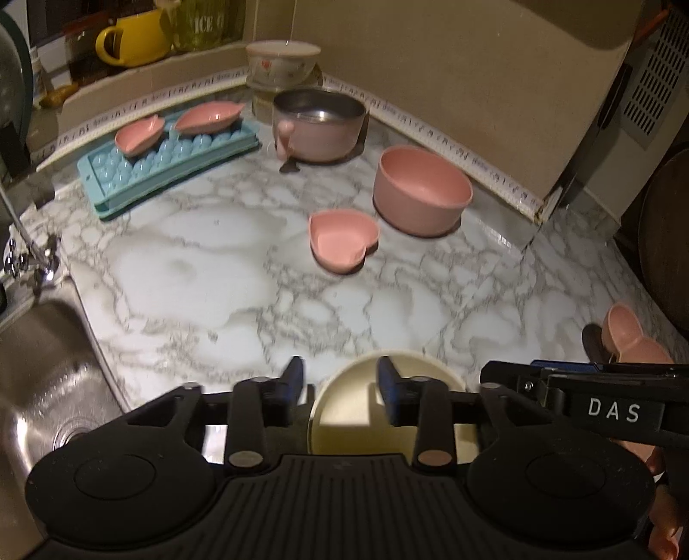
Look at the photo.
* **shallower of the blue ice-cube tray and the surface at (243, 85):** The blue ice-cube tray.
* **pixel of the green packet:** Green packet not visible.
* **the surface at (105, 107) distance from lens:** 12 inches.
* **estimated depth of the surface at (408, 315):** 11 inches.
